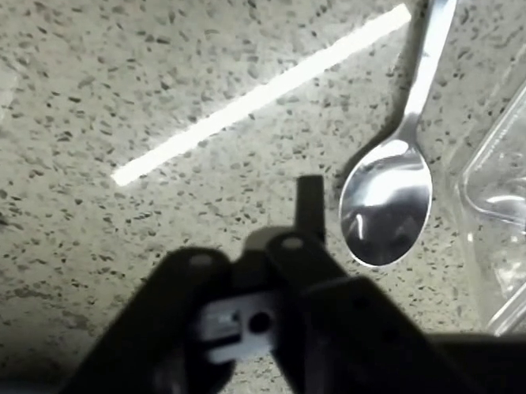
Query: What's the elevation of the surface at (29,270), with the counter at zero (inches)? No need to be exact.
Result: 0
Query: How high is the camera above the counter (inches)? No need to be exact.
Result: 7
